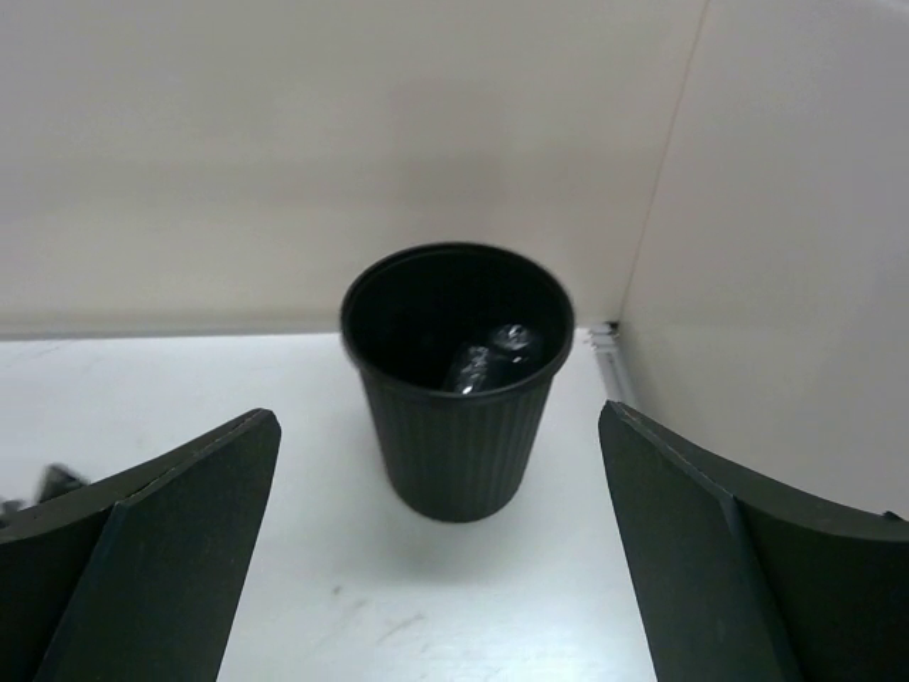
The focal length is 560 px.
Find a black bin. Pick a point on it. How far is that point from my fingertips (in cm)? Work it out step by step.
Where the fingertips would meet: at (437, 417), depth ≈ 14.9 cm
Black bin: at (456, 451), depth ≈ 55.9 cm
Ahead = object depth − fingertip depth = 55.9 − 14.9 = 41.0 cm
Right of the fingertips ≈ 0.5 cm
Down from the fingertips ≈ 8.6 cm
Straight-line distance = √(ahead² + right² + down²) = √(41.0² + 0.5² + 8.6²) = 41.9 cm
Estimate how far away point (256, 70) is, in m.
0.67
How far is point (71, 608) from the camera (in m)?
0.07
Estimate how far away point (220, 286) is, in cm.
89.8
